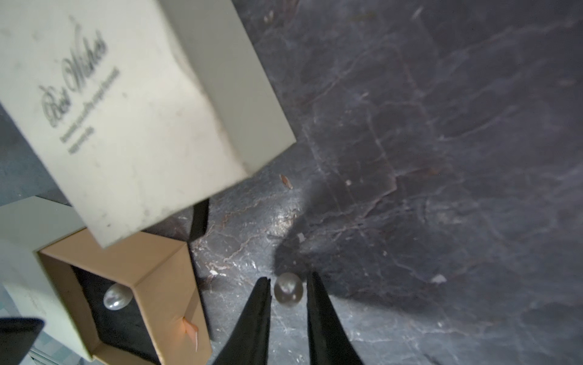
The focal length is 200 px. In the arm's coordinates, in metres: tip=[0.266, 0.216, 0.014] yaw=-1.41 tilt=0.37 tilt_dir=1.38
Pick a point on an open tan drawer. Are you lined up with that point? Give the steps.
Open tan drawer: pixel (164, 271)
Where the gripper would land: (288, 293)
Offset right in the image ≈ -0.061 m
Offset up in the image ≈ 0.003 m
Image right, in the arm's axes = (cos(yaw), sin(yaw)) = (cos(-1.41), sin(-1.41)) = (0.160, -0.987)
Image up, in the arm's axes = (-sin(yaw), cos(yaw)) = (0.987, 0.160)
Move = offset right × image right + offset up × image up = -0.061 × (0.160, -0.987) + 0.003 × (0.987, 0.160) = (-0.007, 0.061) m
New position = tip + move = (0.266, 0.216) + (-0.007, 0.061) = (0.259, 0.277) m
Distance to move = √((-0.007)² + 0.061²) = 0.061 m
Lined up (within 0.02 m)? 0.061 ≥ 0.02, so no
